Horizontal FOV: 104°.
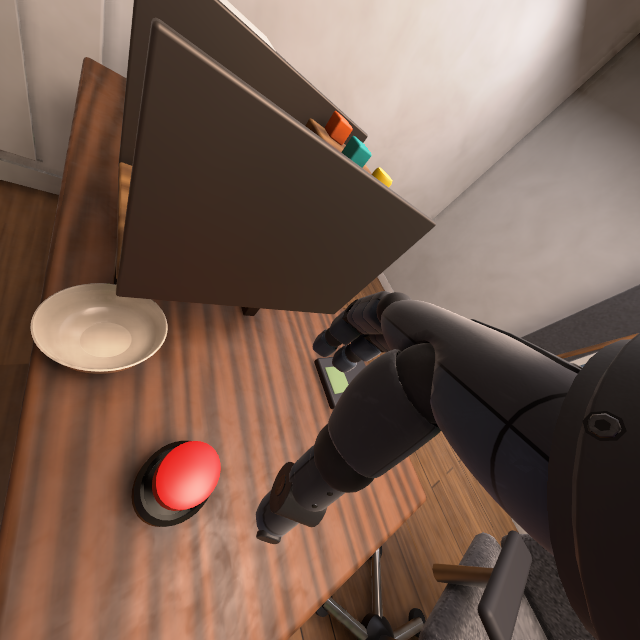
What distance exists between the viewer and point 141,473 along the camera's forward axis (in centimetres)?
32.0

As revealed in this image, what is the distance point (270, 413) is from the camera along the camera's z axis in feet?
1.631

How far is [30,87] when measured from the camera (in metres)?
0.934

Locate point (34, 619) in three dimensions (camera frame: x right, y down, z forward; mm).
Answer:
(-277, 291, 239)

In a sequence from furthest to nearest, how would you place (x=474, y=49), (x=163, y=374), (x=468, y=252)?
(x=468, y=252), (x=474, y=49), (x=163, y=374)

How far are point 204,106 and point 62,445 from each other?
1.361ft

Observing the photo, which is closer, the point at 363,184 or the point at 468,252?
the point at 363,184

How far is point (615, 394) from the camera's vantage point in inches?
1.33

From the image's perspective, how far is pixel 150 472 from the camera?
34.4 centimetres

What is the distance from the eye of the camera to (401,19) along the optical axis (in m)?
1.229

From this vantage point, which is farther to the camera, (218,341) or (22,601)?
(218,341)

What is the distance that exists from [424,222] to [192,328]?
454mm

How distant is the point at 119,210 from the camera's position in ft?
0.977

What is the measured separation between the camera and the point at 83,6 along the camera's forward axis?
827 millimetres

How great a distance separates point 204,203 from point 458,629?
109.9cm

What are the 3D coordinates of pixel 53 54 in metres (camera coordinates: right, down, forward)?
(-0.962, -0.958, 0.888)

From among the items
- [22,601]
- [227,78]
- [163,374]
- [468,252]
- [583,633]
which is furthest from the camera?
[468,252]

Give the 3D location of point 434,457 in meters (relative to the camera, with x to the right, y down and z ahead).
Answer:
(0.889, 1.068, 1.912)

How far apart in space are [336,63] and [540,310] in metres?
2.247

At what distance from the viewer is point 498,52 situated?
1502 millimetres

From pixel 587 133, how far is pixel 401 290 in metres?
1.834

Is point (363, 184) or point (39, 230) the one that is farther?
point (39, 230)

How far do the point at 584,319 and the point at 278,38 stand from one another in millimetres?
2381
